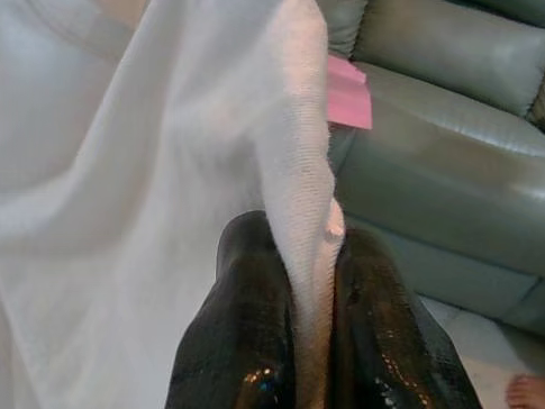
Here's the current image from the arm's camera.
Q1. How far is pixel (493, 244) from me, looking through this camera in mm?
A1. 933

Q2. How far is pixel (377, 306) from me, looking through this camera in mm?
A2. 64

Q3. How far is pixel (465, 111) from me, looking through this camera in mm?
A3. 1033

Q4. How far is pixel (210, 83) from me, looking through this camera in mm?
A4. 111

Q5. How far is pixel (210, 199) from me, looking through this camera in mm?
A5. 107

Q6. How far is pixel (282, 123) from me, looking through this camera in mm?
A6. 81

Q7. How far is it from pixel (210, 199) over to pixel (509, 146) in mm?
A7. 1003

